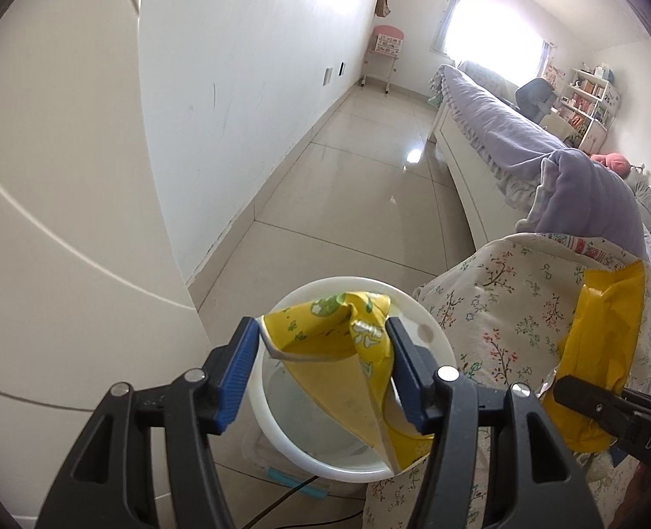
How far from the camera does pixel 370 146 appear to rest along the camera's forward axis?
4.031ft

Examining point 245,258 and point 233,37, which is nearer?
point 233,37

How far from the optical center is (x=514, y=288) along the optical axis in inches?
10.64

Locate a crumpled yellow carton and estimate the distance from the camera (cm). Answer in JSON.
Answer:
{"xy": [331, 331], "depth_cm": 10.6}

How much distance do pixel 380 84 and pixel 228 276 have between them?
2791mm

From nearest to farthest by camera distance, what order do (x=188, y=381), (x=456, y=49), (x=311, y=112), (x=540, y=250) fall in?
1. (x=188, y=381)
2. (x=540, y=250)
3. (x=311, y=112)
4. (x=456, y=49)

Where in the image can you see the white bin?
[435, 344]

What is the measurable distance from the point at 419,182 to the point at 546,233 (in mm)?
873

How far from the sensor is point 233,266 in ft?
2.018

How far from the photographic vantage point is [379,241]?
2.543 feet

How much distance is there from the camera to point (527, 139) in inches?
18.35

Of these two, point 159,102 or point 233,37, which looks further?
point 233,37

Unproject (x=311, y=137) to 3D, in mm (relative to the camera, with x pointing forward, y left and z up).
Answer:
(1098, 61, 571)

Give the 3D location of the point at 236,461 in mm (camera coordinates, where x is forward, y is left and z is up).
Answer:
(350, 150, -343)

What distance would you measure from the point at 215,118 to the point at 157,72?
0.171 metres

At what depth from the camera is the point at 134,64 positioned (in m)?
0.091

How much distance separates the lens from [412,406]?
7.2cm

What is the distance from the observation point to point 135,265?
0.537 feet

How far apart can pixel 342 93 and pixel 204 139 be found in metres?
1.569
